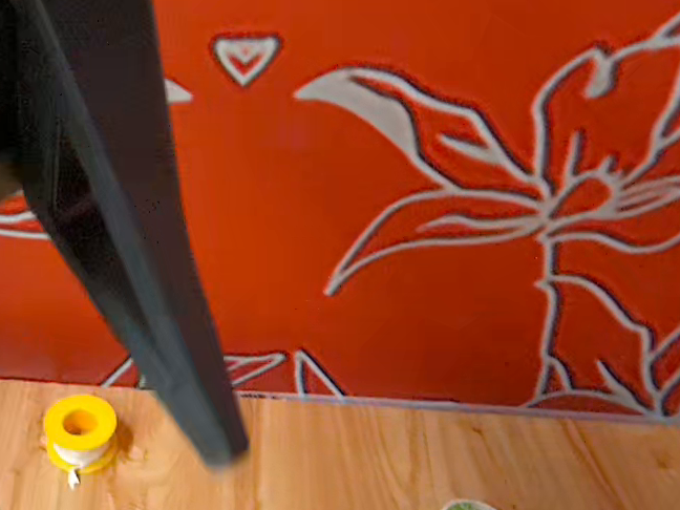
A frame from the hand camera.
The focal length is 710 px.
point (269, 401) to point (617, 332) straight line (millimeters): 280
measured distance point (270, 67) to point (305, 360) (millimeters): 256
point (617, 332) distance to camera (millimeters): 687
farther item, point (305, 360) vs point (270, 67): point (305, 360)
distance from camera to point (196, 430) (millimeters): 125
farther of point (28, 23) and point (269, 401): point (269, 401)
